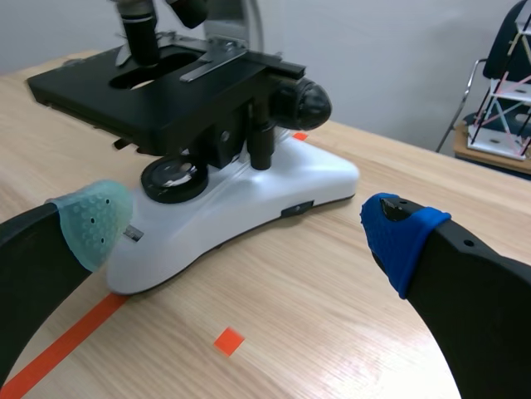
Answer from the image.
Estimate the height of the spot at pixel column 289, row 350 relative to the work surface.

Roughly 0.0 centimeters.

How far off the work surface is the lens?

Roughly 27.9 centimeters.

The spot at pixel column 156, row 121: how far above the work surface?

Roughly 18.5 centimeters.

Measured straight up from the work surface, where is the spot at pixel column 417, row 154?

Roughly 0.0 centimeters.

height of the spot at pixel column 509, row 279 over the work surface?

Roughly 22.5 centimeters.

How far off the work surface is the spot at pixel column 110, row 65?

Roughly 18.7 centimeters.

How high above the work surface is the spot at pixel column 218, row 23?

Roughly 20.0 centimeters.

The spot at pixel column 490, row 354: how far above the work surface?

Roughly 20.8 centimeters.

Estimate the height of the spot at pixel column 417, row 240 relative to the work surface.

Roughly 21.0 centimeters.

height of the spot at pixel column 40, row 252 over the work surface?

Roughly 21.4 centimeters.

